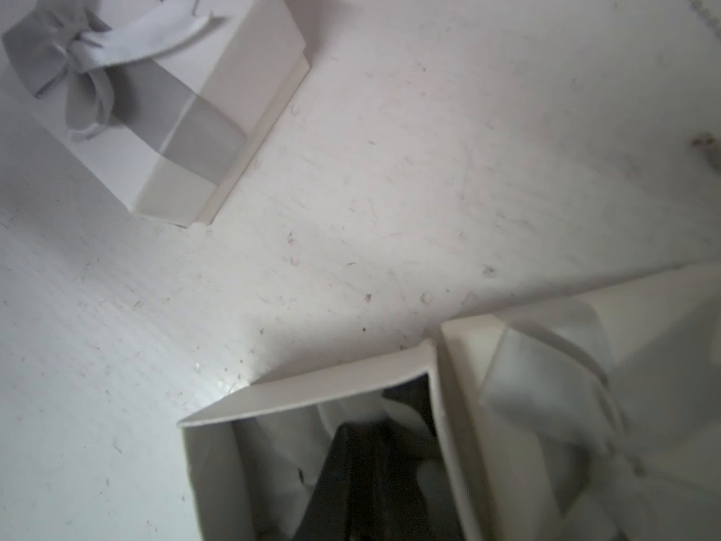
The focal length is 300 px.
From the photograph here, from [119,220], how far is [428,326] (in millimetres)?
138

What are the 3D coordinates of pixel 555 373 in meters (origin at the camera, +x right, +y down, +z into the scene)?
(0.048, 0.024, 0.074)

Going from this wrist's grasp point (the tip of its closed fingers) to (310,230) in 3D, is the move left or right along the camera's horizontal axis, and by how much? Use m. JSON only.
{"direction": "left", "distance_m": 0.020}

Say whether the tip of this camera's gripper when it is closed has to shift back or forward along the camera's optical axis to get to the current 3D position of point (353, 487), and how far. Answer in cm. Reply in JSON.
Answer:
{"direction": "back", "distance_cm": 1.9}

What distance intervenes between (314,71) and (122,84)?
63 millimetres

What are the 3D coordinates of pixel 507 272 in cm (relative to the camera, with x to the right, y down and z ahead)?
(4.8, 0.0, 9.8)

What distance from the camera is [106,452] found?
0.421 ft

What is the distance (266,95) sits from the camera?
0.105 meters

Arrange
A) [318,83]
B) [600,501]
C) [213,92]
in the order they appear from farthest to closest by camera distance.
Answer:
[318,83], [213,92], [600,501]

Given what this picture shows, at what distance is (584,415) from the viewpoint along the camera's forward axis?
0.235ft

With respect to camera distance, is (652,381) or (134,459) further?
(134,459)

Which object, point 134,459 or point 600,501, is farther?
point 134,459

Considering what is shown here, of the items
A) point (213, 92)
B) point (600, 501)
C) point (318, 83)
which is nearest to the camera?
point (600, 501)

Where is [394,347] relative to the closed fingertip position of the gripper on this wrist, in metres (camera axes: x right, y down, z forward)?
(0.011, -0.025, 0.009)

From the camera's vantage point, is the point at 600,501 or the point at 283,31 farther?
the point at 283,31

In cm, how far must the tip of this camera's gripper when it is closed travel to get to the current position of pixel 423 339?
3.5

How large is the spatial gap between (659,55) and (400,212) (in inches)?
3.56

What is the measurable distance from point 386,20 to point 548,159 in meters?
0.075

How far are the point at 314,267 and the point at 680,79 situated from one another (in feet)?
0.419

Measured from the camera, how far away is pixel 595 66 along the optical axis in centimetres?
9.6

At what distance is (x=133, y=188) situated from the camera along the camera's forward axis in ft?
0.293

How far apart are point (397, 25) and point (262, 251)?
0.307 ft

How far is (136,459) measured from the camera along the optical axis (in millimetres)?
125

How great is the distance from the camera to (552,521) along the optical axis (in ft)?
0.231

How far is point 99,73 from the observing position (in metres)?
0.086

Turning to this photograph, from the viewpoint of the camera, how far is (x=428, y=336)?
0.102 m

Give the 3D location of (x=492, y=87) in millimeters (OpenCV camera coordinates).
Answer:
(45, -58, 103)
